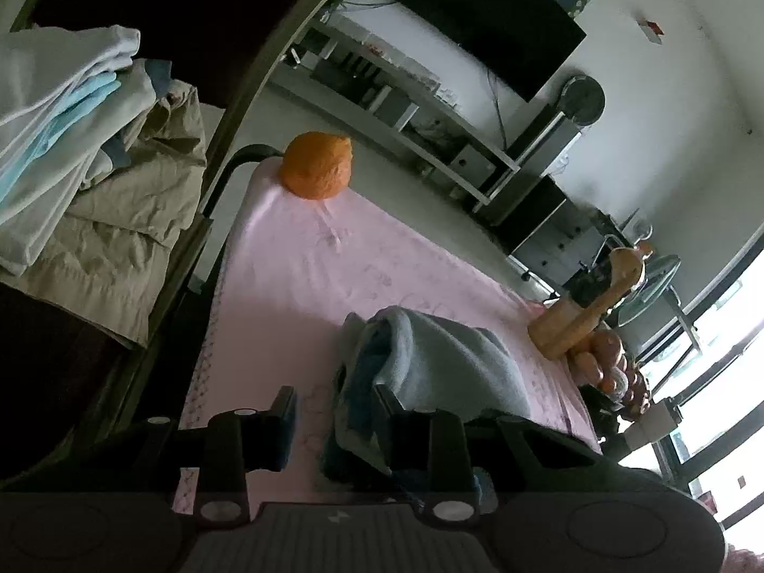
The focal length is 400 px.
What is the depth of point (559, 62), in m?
1.868
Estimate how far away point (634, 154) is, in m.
2.212
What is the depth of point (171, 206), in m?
0.276
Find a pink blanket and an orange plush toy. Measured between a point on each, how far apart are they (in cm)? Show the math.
Pink blanket: pixel (302, 264), depth ≈ 43.0 cm
Orange plush toy: pixel (316, 161), depth ≈ 48.2 cm
Gap across the image ≈ 13.8 cm
Depth gap = 48.2 − 43.0 = 5.2 cm
Distance = √(gap across the image² + depth gap²) = √(13.8² + 5.2²) = 14.7 cm
